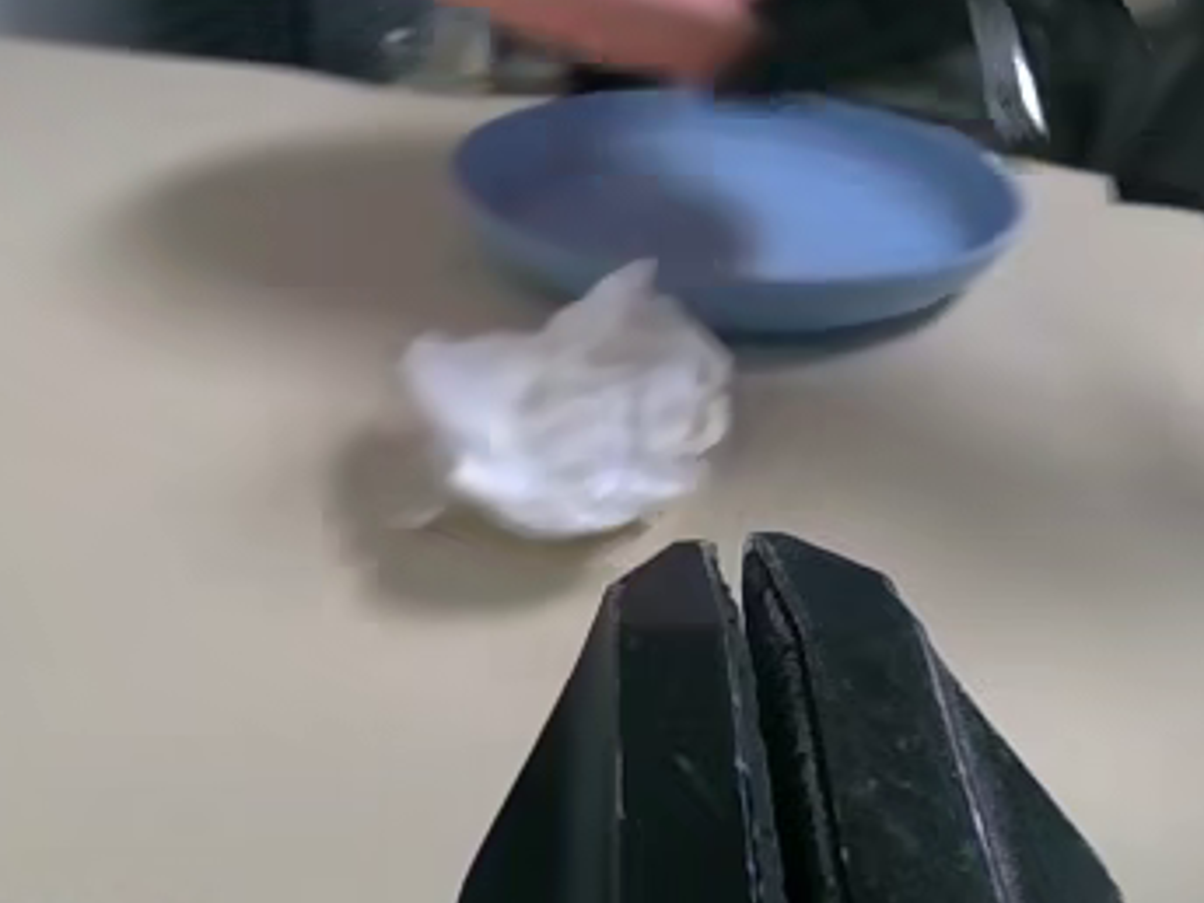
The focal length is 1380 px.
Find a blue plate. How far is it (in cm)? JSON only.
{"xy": [785, 218], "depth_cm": 47.7}
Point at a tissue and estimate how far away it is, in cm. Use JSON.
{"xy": [575, 428], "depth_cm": 29.2}
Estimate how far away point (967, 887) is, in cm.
6.2
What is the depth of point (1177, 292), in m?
0.454
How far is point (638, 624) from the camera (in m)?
0.081
